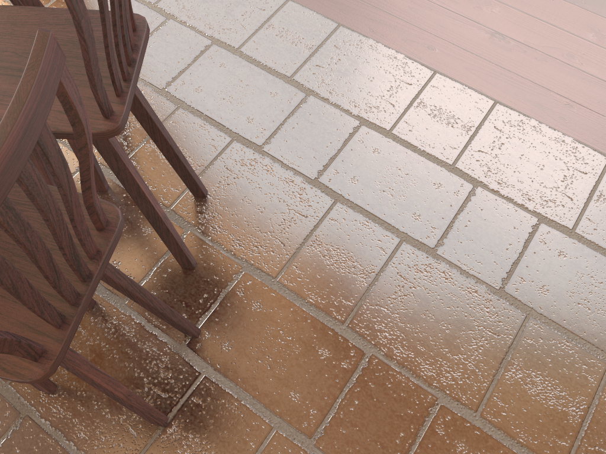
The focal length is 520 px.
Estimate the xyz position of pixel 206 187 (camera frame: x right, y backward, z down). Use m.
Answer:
(-0.39, -2.10, -0.16)

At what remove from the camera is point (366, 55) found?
242 cm

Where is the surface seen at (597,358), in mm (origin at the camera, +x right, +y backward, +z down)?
(1012, -1804, 453)

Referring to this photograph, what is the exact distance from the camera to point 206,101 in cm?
230

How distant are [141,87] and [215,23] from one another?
1.64 ft

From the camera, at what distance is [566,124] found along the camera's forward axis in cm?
225

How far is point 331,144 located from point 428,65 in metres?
0.64

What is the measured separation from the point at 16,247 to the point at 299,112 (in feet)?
4.77

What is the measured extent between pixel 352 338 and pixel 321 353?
0.39 feet

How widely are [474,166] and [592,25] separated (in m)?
1.05

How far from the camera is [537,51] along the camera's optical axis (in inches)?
96.0

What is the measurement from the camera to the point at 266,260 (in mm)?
1964

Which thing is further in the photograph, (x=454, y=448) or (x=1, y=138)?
(x=454, y=448)

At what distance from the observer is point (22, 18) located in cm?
133

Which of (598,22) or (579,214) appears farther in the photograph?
(598,22)

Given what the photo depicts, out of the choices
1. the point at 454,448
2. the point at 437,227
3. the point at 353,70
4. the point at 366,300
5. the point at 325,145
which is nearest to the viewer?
the point at 454,448

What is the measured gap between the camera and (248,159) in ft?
7.10

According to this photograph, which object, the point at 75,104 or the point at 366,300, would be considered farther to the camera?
the point at 366,300

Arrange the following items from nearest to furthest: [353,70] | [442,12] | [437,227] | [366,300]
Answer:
[366,300] → [437,227] → [353,70] → [442,12]

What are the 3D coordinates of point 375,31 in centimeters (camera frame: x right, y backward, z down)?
(34, -250, -93)

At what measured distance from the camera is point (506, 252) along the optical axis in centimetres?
198

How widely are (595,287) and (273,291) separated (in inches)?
46.2

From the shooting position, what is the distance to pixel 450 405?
68.3 inches
